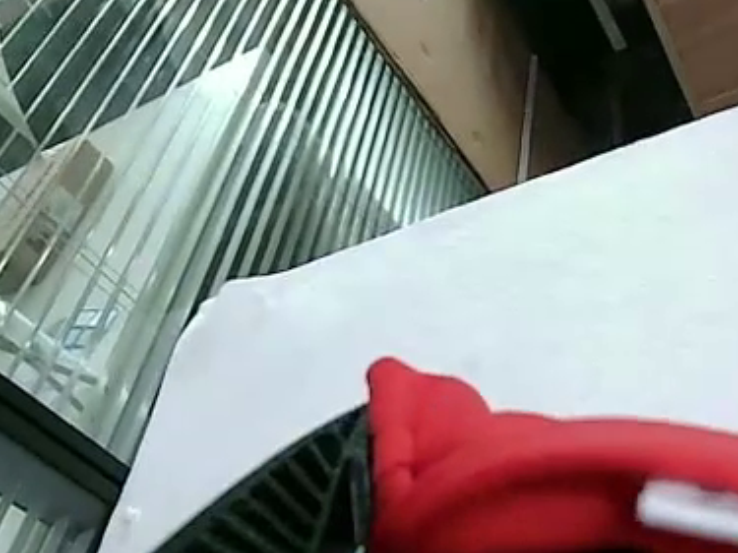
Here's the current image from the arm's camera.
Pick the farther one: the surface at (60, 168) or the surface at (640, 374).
The surface at (60, 168).
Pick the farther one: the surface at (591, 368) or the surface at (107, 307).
The surface at (107, 307).
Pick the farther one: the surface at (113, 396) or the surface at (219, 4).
The surface at (219, 4).
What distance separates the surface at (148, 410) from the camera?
32.1 in.
